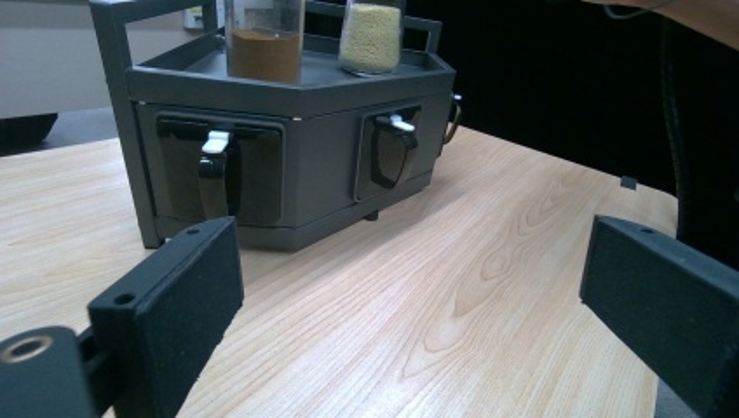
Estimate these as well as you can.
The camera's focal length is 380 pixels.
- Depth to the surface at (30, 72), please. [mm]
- 1288mm
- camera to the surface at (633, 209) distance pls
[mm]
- 571mm
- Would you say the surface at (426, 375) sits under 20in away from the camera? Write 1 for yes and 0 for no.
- 1
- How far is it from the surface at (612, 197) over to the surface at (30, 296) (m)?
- 0.730m
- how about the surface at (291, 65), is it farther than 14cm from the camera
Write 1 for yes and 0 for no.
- 1
